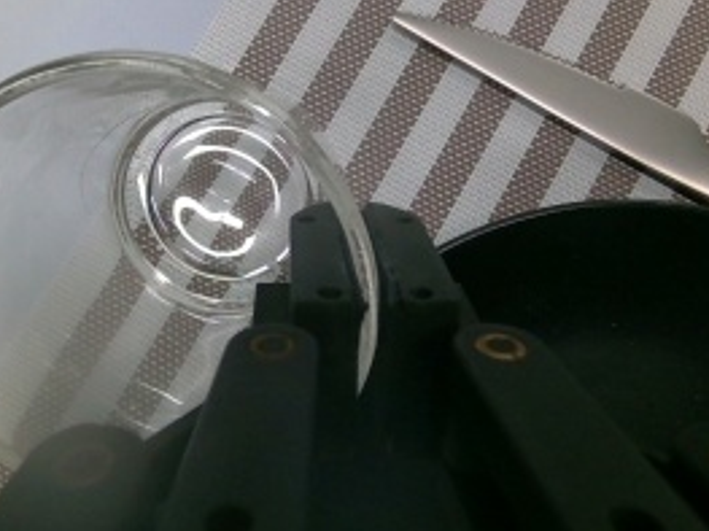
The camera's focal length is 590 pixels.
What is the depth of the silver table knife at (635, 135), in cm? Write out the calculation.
Actual span ~ 2.1 cm
Edge pixels: (623, 158), (654, 101)
Span in the image = sqrt((654 - 623)**2 + (158 - 101)**2) = 65 px
Depth = focal length * actual span / span in the image = 590 * 2.1 / 65 = 19.1 cm
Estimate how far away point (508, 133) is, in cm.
18.1
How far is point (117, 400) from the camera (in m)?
0.164
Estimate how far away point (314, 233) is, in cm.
10.1
